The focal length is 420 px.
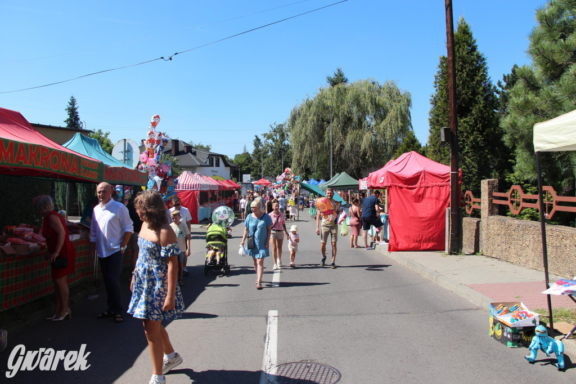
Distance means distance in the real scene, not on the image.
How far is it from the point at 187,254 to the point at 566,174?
9743 millimetres

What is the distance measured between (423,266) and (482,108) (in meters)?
7.98

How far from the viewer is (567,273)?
299 inches

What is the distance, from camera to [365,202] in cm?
1316

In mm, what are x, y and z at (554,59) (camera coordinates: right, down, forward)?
(6588, -3277, 10273)

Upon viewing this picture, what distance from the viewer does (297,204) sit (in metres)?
35.6

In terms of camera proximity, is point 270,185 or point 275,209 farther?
point 270,185

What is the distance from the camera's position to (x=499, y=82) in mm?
19047

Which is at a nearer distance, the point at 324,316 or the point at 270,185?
the point at 324,316

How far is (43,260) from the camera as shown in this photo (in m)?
6.52

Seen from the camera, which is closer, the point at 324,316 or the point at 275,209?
the point at 324,316

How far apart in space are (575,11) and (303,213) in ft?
96.0

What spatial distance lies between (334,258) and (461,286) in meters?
3.51

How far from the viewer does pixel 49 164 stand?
6.00 m

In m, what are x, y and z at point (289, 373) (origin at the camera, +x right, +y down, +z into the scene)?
(0.01, 1.78, 4.08)

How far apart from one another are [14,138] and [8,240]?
4.73 feet

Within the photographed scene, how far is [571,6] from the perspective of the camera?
33.0 feet

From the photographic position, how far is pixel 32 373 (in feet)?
13.7

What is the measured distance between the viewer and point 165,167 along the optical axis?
40.2 ft

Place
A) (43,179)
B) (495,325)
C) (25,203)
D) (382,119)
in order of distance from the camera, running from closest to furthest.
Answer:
(495,325) < (43,179) < (25,203) < (382,119)

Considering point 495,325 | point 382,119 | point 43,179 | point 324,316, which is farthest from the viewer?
point 382,119

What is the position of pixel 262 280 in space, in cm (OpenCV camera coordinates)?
(-53, 185, 866)

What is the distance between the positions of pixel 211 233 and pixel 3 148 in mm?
5116
